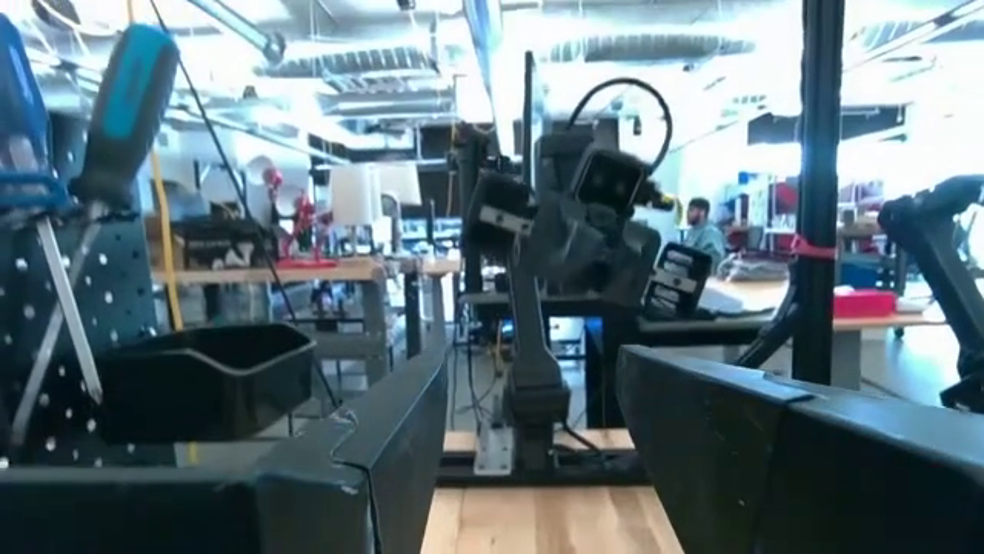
What is the full left/right, up/down, forward/back move of the jaws toward the bin located at (183, 377)? -> It needs 182 millimetres to the left, 87 millimetres down and 140 millimetres forward.
Relative to my fingertips, how far to the side is the blue-handled screwdriver located at (125, 93)? -> It comes to 237 millimetres to the left.
how far ahead of the gripper tips is the blue-handled screwdriver located at (125, 93) along its axis -> About 224 millimetres, forward only.
From the hand camera, give the blue-handled screwdriver located at (125, 93)'s vertical offset from the gripper centerline. -> Shift 61 millimetres up to line up.
